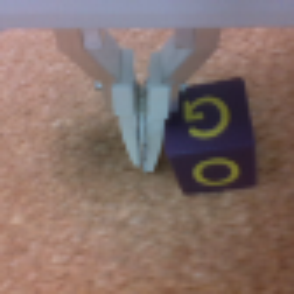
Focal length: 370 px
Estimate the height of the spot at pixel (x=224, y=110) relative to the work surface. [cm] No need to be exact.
3 cm.
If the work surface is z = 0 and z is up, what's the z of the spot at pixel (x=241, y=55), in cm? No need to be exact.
0 cm.
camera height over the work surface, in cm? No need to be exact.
16 cm.
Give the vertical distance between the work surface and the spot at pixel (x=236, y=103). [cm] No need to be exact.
3 cm.
